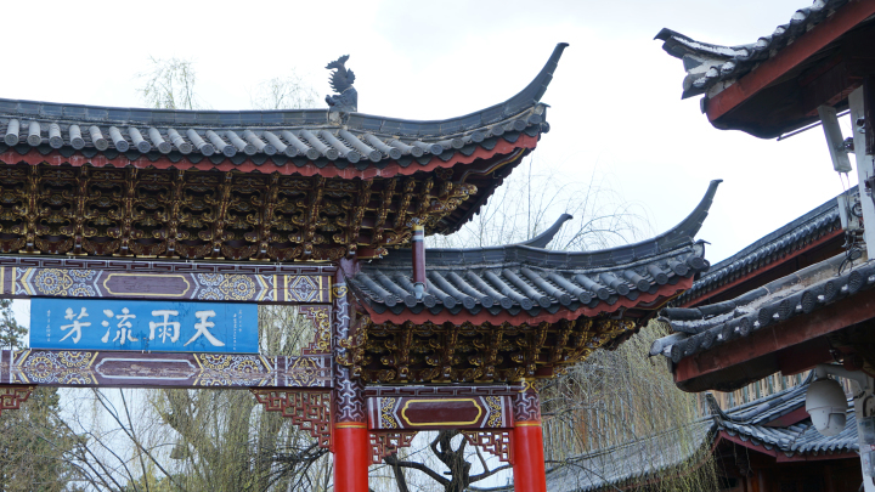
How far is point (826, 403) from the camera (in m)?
6.328
